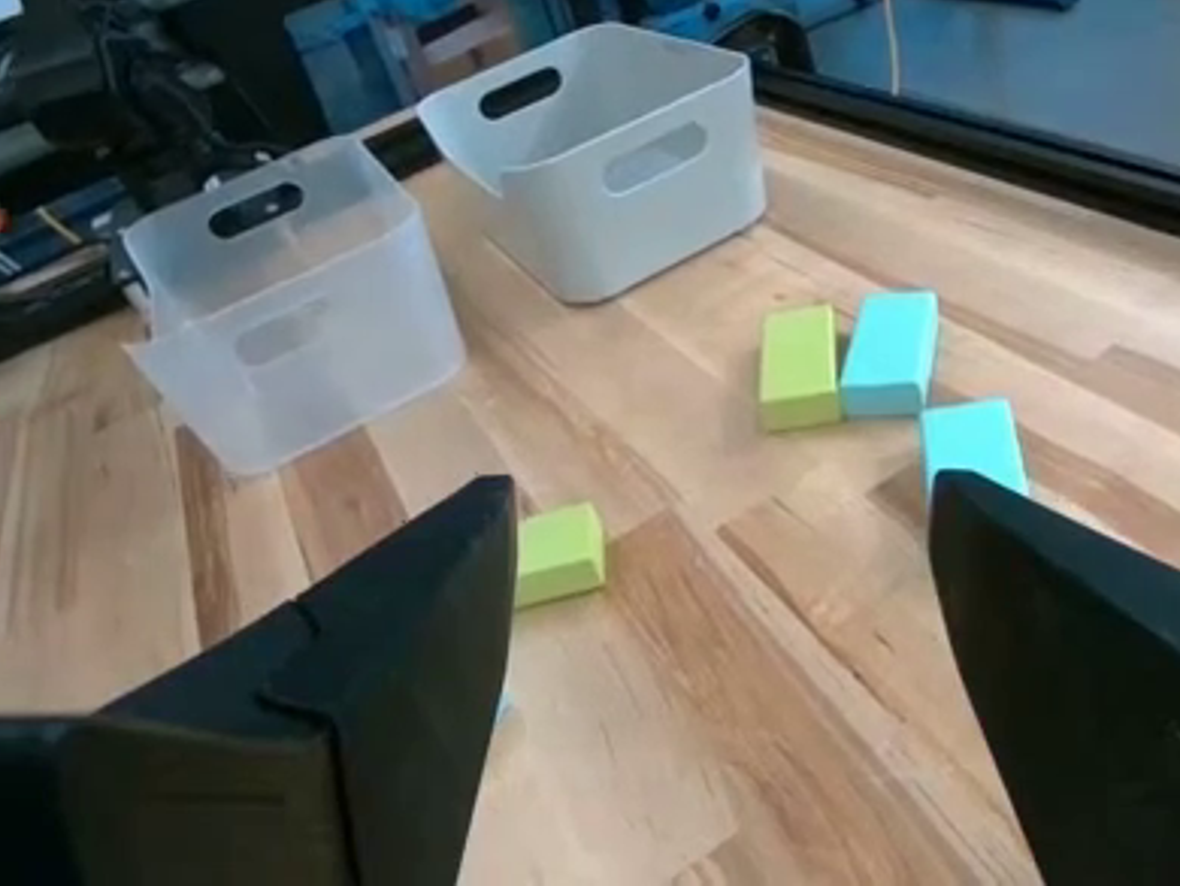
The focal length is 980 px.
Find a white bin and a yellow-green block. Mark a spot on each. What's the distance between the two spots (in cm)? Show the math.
White bin: at (606, 201), depth ≈ 46.8 cm
Yellow-green block: at (800, 331), depth ≈ 39.9 cm
Offset across the image ≈ 10.3 cm
Depth offset = 46.8 - 39.9 = 6.9 cm
Total distance = √(offset across the image² + depth offset²) = √(10.3² + 6.9²) = 12.4 cm
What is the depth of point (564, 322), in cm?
49.2
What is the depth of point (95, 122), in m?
0.623
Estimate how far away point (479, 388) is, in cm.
46.2
